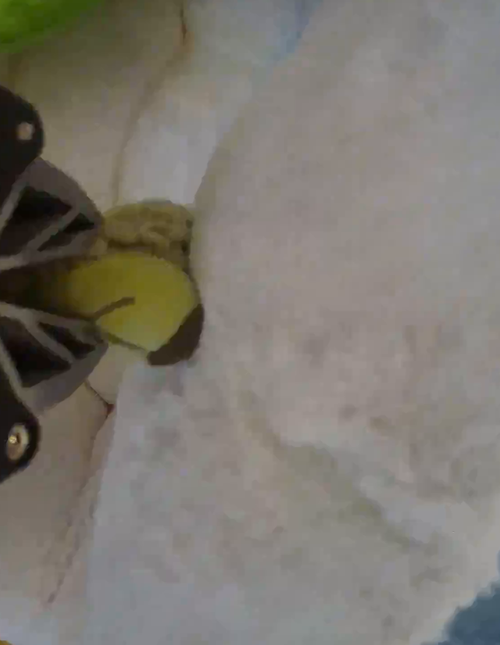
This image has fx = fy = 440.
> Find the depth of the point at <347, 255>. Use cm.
7.0
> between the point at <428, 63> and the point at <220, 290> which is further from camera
point at <220, 290>
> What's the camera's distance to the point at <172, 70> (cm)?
23.1
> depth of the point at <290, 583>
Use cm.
7.8
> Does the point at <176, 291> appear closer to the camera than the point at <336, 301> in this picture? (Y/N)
N
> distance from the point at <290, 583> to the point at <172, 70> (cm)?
25.0
